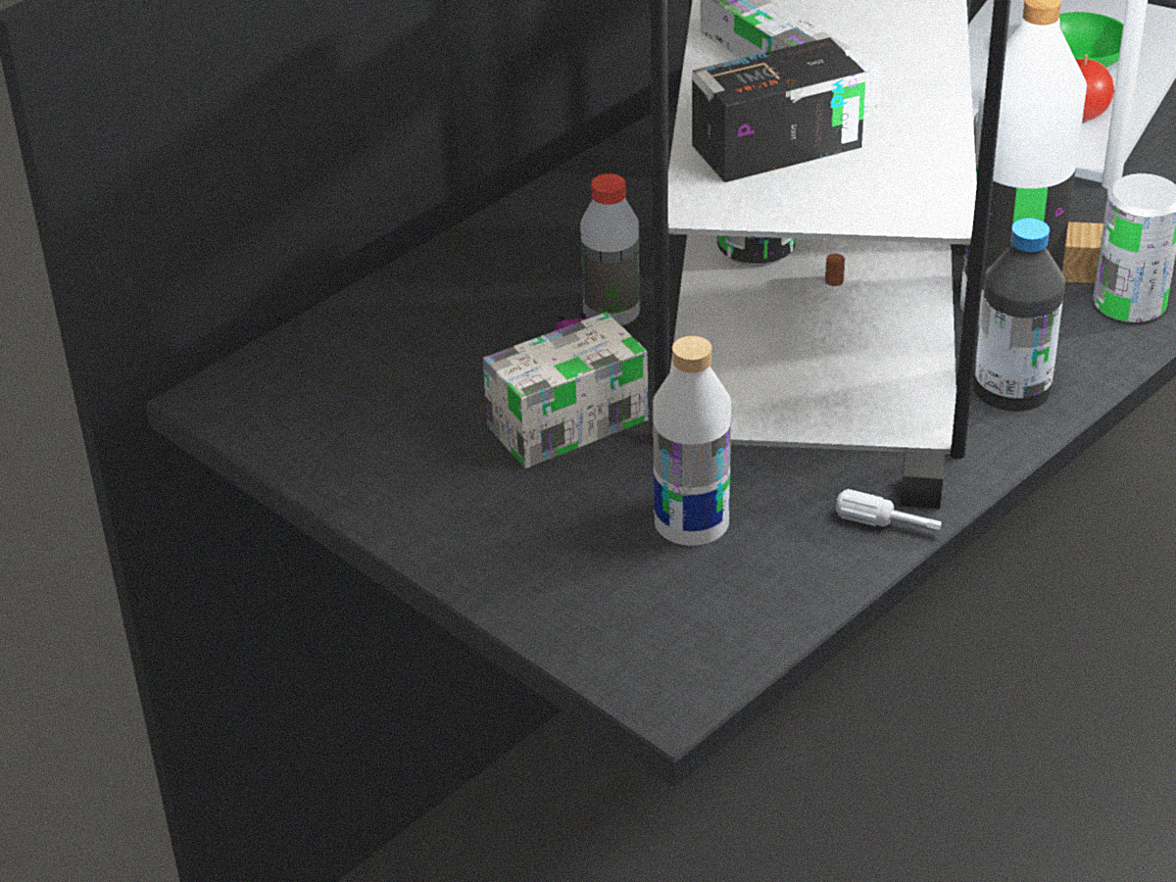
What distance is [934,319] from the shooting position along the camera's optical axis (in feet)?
6.691

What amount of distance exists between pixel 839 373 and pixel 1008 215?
20.0 cm

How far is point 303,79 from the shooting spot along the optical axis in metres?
2.078

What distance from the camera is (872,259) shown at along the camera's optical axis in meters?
2.116

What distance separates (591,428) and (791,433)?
0.559 feet

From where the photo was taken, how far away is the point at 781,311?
6.746 feet

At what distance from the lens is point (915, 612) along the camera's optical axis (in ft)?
9.915

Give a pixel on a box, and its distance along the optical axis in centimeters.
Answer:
(777, 109), 180.9 centimeters

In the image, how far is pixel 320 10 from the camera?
6.745 feet

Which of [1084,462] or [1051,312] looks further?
[1084,462]

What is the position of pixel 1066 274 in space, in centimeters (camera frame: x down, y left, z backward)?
(-15.4, -44.2, -208.4)

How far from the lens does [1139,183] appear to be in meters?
1.992

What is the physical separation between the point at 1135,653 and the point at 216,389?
1451 millimetres

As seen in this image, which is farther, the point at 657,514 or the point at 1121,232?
the point at 1121,232

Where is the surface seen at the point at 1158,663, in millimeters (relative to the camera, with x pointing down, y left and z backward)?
(290, -743, -2934)

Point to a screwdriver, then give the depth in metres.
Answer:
(877,511), 1.819 metres

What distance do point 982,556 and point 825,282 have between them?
1.109 metres

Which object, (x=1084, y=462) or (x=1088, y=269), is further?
(x=1084, y=462)

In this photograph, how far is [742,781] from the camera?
9.173ft
